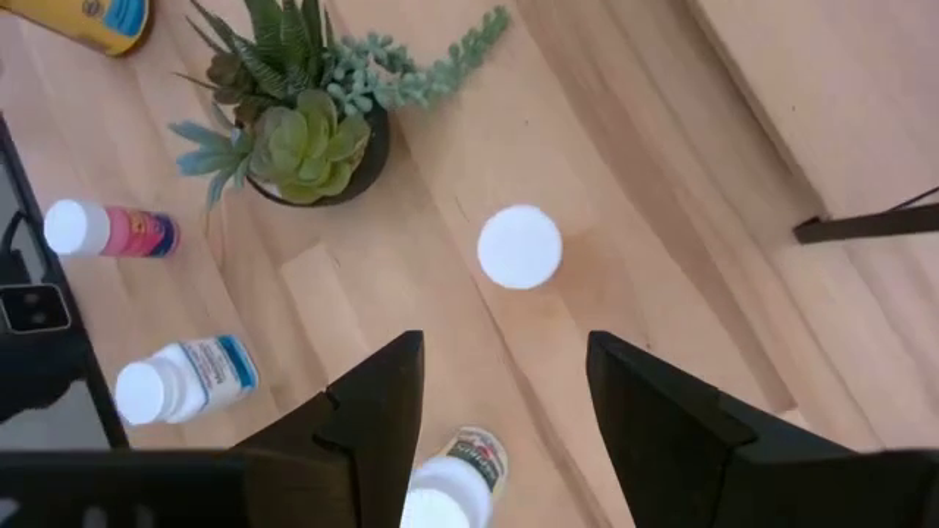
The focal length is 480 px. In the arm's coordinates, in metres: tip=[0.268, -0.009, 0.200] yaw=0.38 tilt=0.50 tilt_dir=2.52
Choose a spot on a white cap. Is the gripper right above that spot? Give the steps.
White cap: pixel (520, 244)
Going straight down, the gripper lands at: (574, 312)
Gap right in the picture ≈ -0.024 m
Gap up in the picture ≈ 0.040 m
Picture right, in the arm's axes = (cos(yaw), sin(yaw)) = (cos(0.38), sin(0.38)) = (0.929, 0.371)
Picture up, in the arm's axes = (-sin(yaw), cos(yaw)) = (-0.371, 0.929)
Move = gap right × picture right + gap up × picture up = -0.024 × (0.929, 0.371) + 0.040 × (-0.371, 0.929) = (-0.037, 0.028) m
Target = tip + move = (0.268, -0.009) + (-0.037, 0.028) = (0.231, 0.019) m
Distance to move = √((-0.037)² + 0.028²) = 0.046 m
Lined up (within 0.02 m)? 0.046 ≥ 0.02, so no
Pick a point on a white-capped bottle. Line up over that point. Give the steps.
White-capped bottle: pixel (197, 376)
Going straight down, the gripper lands at: (574, 312)
Gap right in the picture ≈ -0.243 m
Gap up in the picture ≈ -0.043 m
Picture right, in the arm's axes = (cos(yaw), sin(yaw)) = (cos(0.38), sin(0.38)) = (0.929, 0.371)
Picture up, in the arm's axes = (-sin(yaw), cos(yaw)) = (-0.371, 0.929)
Move = gap right × picture right + gap up × picture up = -0.243 × (0.929, 0.371) + (-0.043) × (-0.371, 0.929) = (-0.210, -0.130) m
Target = tip + move = (0.268, -0.009) + (-0.210, -0.130) = (0.058, -0.139) m
Distance to move = √((-0.210)² + (-0.130)²) = 0.247 m
Lined up to begin with (within 0.02 m)? 0.247 ≥ 0.02, so no
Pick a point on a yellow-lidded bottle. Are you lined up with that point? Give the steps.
Yellow-lidded bottle: pixel (103, 22)
Going straight down, the gripper lands at: (574, 312)
Gap right in the picture ≈ -0.354 m
Gap up in the picture ≈ 0.224 m
Picture right, in the arm's axes = (cos(yaw), sin(yaw)) = (cos(0.38), sin(0.38)) = (0.929, 0.371)
Picture up, in the arm's axes = (-sin(yaw), cos(yaw)) = (-0.371, 0.929)
Move = gap right × picture right + gap up × picture up = -0.354 × (0.929, 0.371) + 0.224 × (-0.371, 0.929) = (-0.412, 0.077) m
Target = tip + move = (0.268, -0.009) + (-0.412, 0.077) = (-0.144, 0.068) m
Distance to move = √((-0.412)² + 0.077²) = 0.419 m
Lined up (within 0.02 m)? 0.419 ≥ 0.02, so no
